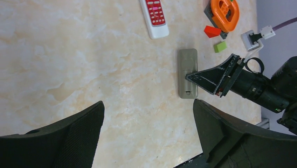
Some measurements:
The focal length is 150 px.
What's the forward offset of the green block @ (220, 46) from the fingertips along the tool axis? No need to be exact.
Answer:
The green block @ (220, 46): 13 inches.
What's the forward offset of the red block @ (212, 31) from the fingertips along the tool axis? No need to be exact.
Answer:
The red block @ (212, 31): 14 inches.
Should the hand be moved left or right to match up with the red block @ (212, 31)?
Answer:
Right, I think.
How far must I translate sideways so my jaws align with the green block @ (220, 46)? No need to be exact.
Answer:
Estimate: 9 inches to the right.
